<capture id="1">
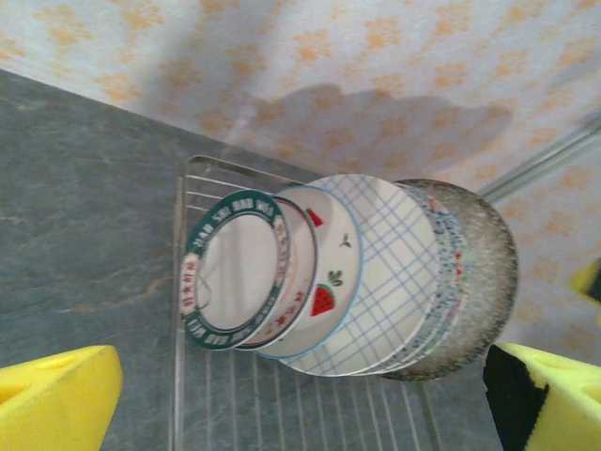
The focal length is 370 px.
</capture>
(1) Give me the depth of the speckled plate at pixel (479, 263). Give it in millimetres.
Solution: ~430 mm.
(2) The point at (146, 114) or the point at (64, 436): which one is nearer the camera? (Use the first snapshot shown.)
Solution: The point at (64, 436).
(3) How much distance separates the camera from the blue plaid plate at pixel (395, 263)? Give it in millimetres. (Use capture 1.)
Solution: ~422 mm.
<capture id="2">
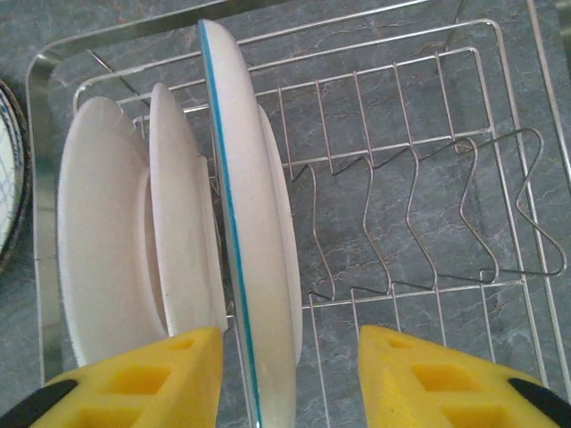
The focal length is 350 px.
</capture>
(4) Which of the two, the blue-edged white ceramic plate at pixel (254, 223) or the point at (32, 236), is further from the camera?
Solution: The point at (32, 236).
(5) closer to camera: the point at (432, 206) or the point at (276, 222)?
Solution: The point at (276, 222).
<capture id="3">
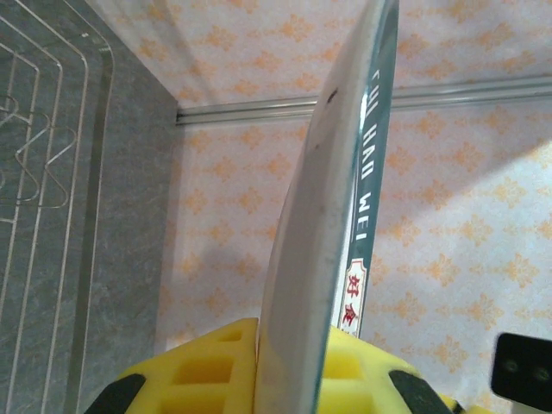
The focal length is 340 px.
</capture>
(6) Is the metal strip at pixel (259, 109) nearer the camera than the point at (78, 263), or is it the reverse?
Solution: The point at (78, 263).
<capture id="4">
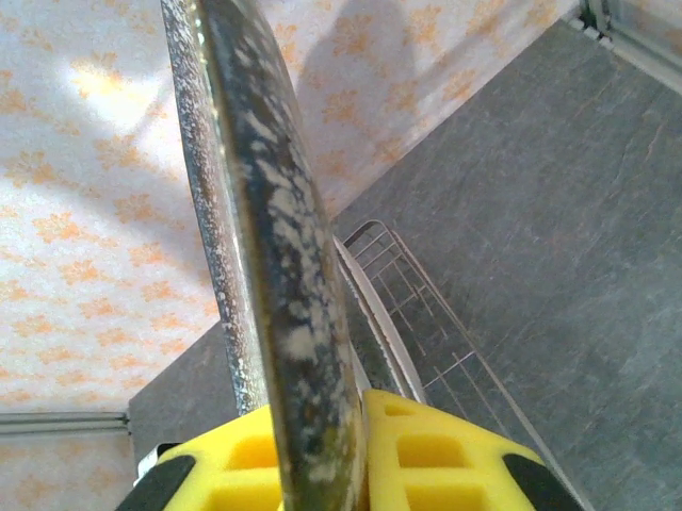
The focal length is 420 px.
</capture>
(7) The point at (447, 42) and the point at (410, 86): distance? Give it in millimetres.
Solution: ~72 mm.
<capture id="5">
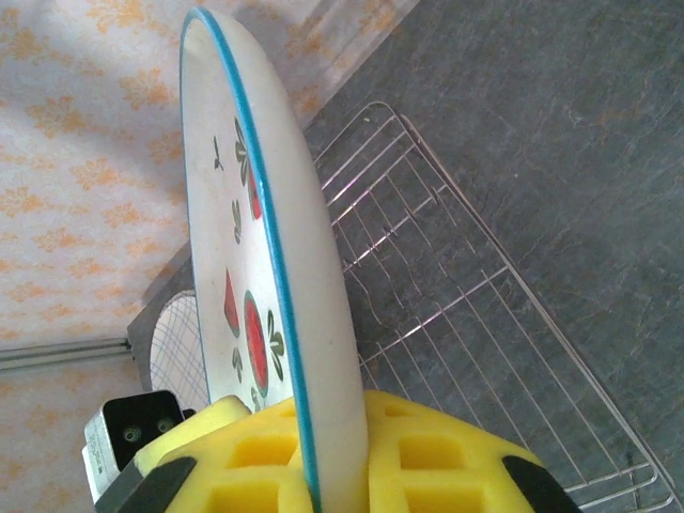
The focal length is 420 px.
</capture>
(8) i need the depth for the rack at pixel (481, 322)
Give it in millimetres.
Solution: ~443 mm.
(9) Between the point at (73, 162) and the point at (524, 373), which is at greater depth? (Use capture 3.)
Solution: The point at (73, 162).
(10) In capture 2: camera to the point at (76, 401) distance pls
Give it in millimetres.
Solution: ~58 mm.
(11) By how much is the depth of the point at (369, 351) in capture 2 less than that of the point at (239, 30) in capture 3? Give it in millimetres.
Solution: 451 mm.
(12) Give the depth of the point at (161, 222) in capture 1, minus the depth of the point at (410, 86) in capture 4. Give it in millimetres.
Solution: -81 mm.
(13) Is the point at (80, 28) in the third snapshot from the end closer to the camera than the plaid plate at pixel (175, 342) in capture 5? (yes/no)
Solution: Yes.
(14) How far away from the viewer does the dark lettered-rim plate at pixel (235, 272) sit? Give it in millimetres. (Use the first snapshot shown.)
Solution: ~414 mm.
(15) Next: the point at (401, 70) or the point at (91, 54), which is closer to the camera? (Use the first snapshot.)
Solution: The point at (91, 54).
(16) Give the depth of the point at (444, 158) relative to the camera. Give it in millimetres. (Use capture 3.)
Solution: ~653 mm.
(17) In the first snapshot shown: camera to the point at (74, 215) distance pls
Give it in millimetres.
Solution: ~442 mm.
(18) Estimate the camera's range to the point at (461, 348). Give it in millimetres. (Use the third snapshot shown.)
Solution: ~580 mm.
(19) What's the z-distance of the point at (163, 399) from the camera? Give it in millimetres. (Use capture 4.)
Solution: ~860 mm.
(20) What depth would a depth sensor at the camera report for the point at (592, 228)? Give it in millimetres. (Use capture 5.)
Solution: ~385 mm.
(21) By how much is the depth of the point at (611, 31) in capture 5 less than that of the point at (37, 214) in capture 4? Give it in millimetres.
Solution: 125 mm.
